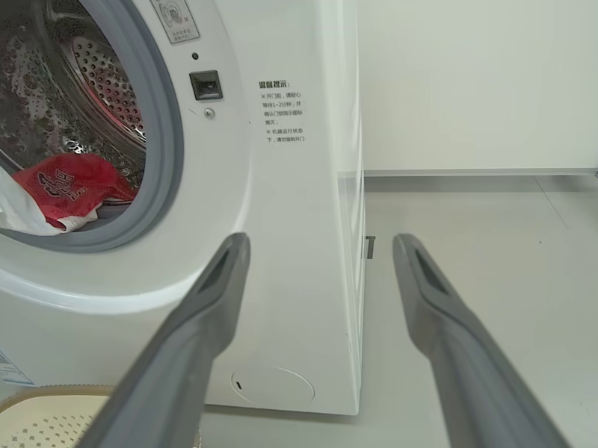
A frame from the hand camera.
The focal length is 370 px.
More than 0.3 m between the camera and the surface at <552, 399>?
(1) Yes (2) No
1

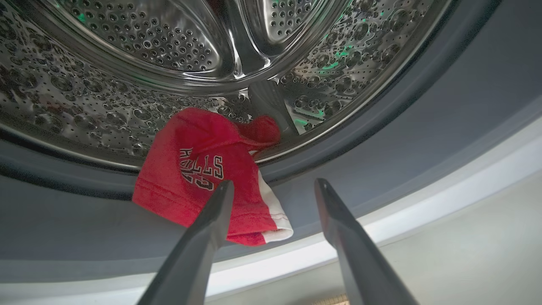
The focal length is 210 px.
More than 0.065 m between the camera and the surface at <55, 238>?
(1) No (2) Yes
2

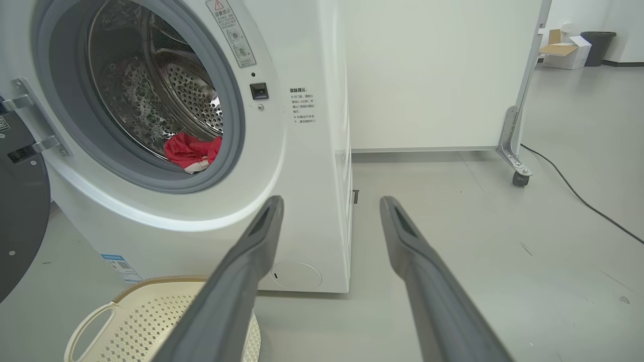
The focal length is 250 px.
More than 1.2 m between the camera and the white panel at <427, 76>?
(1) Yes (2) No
2

